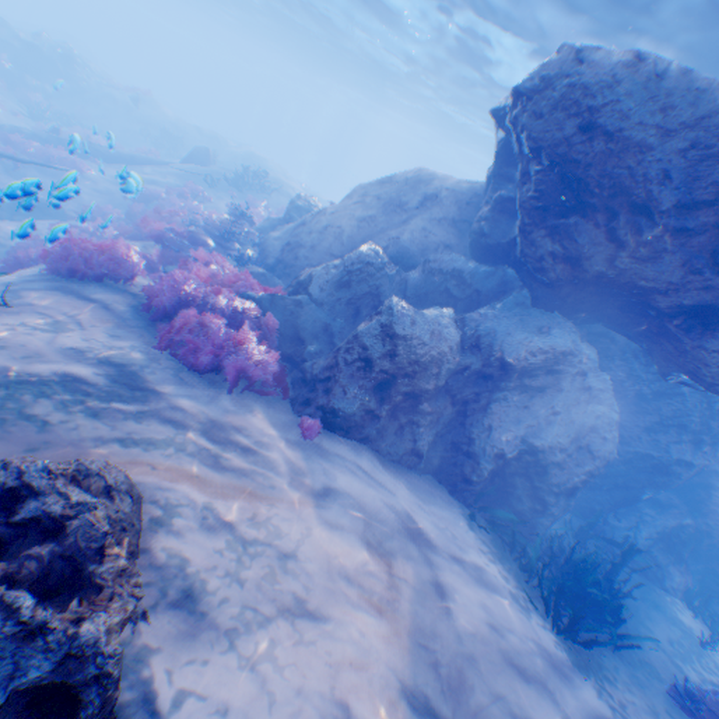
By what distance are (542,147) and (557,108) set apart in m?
0.58

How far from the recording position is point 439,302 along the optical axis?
9.23 m

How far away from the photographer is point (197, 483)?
461cm

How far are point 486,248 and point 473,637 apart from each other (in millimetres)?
7121

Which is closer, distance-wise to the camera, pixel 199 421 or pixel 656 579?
pixel 199 421

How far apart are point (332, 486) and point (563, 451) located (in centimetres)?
485

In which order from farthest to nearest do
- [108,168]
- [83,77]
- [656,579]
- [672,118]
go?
[83,77], [108,168], [656,579], [672,118]

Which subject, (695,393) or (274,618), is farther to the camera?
(695,393)

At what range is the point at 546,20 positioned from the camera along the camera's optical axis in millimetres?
14705

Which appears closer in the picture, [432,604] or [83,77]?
[432,604]

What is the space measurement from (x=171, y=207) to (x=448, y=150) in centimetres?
5147

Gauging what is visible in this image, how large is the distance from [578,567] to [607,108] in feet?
24.8

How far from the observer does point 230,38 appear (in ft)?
199

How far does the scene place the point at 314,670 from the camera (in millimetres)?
3636

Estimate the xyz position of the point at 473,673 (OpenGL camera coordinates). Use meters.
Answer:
(1.10, -2.99, -4.34)

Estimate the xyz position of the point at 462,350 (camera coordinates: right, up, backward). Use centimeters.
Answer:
(189, 18, -804)

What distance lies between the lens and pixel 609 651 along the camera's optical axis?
7.52 metres

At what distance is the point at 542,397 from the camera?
26.7 feet

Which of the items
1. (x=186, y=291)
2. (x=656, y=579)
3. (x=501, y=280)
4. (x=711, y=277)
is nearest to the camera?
(x=711, y=277)

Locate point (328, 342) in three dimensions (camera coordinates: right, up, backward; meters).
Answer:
(-0.56, 0.34, -8.35)

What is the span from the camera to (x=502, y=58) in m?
19.8

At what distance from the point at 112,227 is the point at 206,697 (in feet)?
48.7

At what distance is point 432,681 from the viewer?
4074 mm
